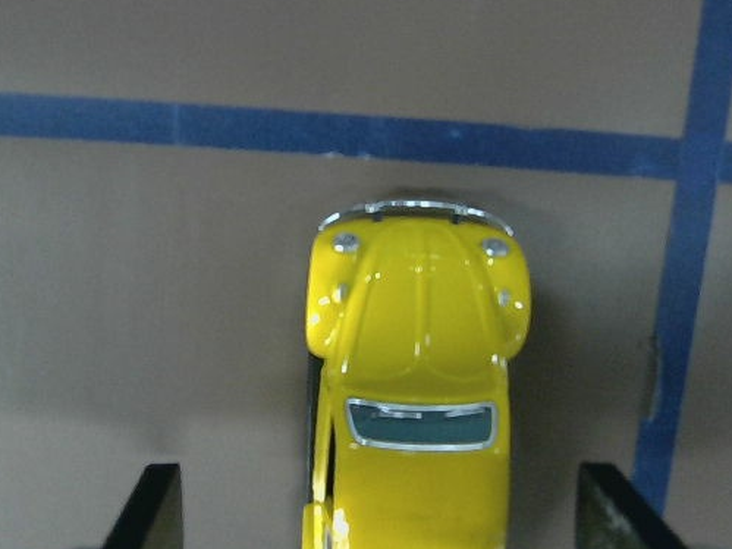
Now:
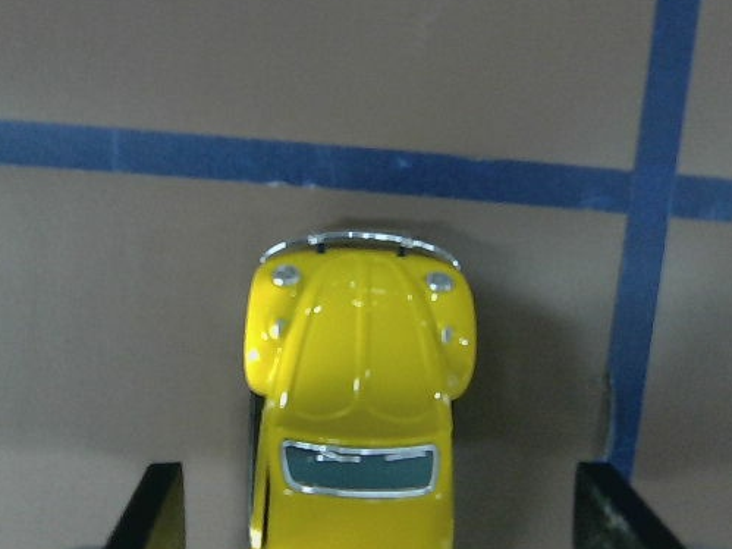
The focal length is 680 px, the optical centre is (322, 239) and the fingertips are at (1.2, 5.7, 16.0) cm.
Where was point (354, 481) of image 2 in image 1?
[416, 435]
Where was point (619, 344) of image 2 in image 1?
[666, 306]
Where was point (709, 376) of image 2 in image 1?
out of view
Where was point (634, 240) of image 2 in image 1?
[682, 205]
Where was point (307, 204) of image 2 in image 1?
[362, 174]
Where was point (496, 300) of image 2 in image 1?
[545, 265]
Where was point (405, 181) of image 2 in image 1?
[457, 151]
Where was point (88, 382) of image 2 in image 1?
[153, 347]
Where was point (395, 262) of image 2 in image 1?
[450, 229]
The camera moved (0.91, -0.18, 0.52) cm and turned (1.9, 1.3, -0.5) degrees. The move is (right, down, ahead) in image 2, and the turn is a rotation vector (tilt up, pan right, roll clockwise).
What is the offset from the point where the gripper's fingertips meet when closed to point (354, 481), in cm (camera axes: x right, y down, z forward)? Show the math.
In image 1: (416, 435)
Lens distortion: small
Without the rotation = (416, 435) rotated by (-1.9, -1.3, 0.5) degrees = (399, 460)
Parallax in x = 399 - 354 = 45 px
Pixels from centre = 399 - 322 = 77 px
Depth = (focal length * move right - pixels from centre * move ahead) / parallax = (680 * 0.91 - 77 * 0.52) / 45 = (618.8 - 40.04) / 45 = 578.76 / 45 = 12.9 cm
Right of the camera = (x - centre x) * depth / focal length = (354 - 322) * 12.9 / 680 = 0.6 cm
Down from the camera = (y - centre y) * depth / focal length = (481 - 239) * 12.9 / 680 = 4.6 cm
Offset = (right, down, depth) - fingertips = (0.6, 4.6, 12.9) - (1.2, 5.7, 16.0) = (-0.6, -1.1, -3.1) cm
If I closed now, would that point be between the fingertips? maybe
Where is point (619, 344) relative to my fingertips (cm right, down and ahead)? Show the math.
In image 1: (666, 306)
Lens distortion: small
Without the rotation = (666, 306) rotated by (-1.9, -1.3, 0.5) degrees = (647, 331)
Parallax in x = 647 - 619 = 28 px
Pixels from centre = 647 - 322 = 325 px
Depth = (focal length * move right - pixels from centre * move ahead) / parallax = (680 * 0.91 - 325 * 0.52) / 28 = (618.8 - 169) / 28 = 449.8 / 28 = 16.1 cm
Right of the camera = (x - centre x) * depth / focal length = (619 - 322) * 16.1 / 680 = 7.0 cm
Down from the camera = (y - centre y) * depth / focal length = (344 - 239) * 16.1 / 680 = 2.5 cm
Offset = (right, down, depth) - fingertips = (7.0, 2.5, 16.1) - (1.2, 5.7, 16.0) = (5.8, -3.2, 0.1) cm
If I closed now, would that point be between the fingertips? no
